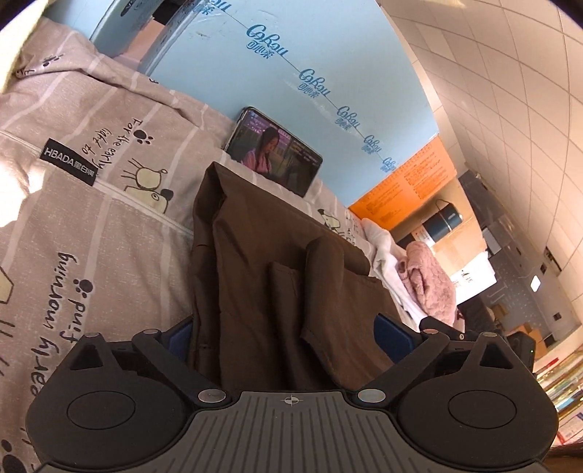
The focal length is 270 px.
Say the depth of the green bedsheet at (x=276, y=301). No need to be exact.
I can't answer that: there isn't a green bedsheet in the photo.
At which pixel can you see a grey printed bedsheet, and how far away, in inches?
(x=91, y=233), 5 in
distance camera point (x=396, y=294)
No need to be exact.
around 18 in
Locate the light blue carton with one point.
(x=291, y=73)
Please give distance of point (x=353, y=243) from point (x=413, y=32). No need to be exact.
around 164 in
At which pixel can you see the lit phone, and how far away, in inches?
(x=273, y=151), 13 in
